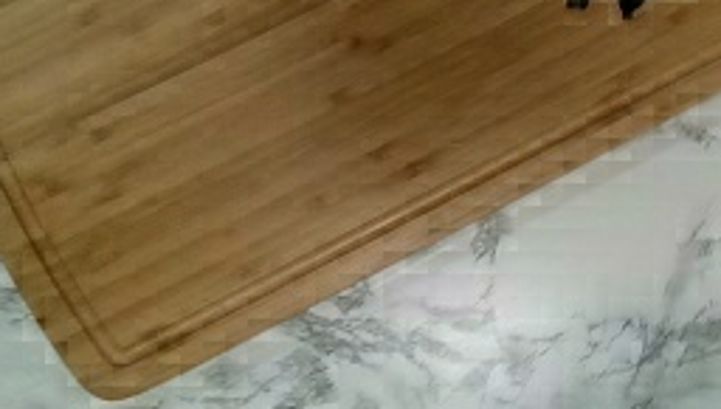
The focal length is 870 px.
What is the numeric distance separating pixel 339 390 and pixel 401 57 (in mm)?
172

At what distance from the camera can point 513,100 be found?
17.15 inches

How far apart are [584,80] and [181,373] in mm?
248

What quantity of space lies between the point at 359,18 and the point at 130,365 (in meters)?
0.20

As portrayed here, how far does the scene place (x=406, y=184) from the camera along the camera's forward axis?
43.7 centimetres

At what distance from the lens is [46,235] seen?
0.45 metres

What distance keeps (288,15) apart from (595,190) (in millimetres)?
183

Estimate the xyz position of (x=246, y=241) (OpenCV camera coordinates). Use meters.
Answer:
(-0.056, 0.018, 0.442)

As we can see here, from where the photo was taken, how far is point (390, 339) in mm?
449

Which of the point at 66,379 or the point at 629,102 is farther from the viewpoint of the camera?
the point at 66,379

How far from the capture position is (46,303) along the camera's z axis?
448mm

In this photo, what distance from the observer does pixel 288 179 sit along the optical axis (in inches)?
17.42

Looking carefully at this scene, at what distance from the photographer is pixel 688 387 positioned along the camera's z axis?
43.7 centimetres

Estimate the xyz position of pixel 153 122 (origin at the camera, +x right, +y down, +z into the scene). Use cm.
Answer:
(-10.4, -4.2, 45.1)

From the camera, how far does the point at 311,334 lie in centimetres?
45.3

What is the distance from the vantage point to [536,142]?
433 millimetres

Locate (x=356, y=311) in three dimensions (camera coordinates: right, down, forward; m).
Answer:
(-0.002, 0.055, 0.451)

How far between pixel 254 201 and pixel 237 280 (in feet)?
0.13

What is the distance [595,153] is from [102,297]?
25.5 cm
